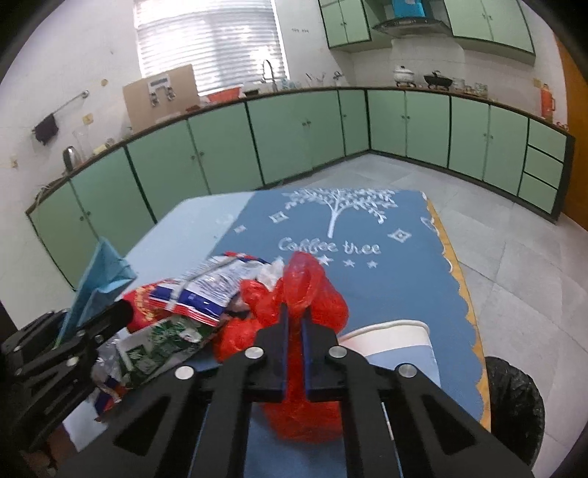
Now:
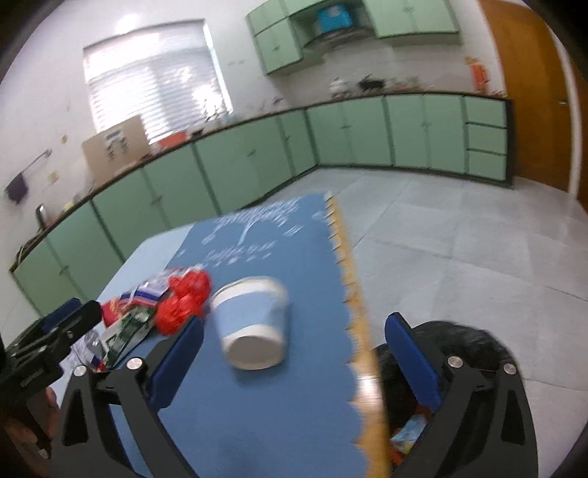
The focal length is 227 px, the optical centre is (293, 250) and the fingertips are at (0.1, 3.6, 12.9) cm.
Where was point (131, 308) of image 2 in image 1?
[171, 315]
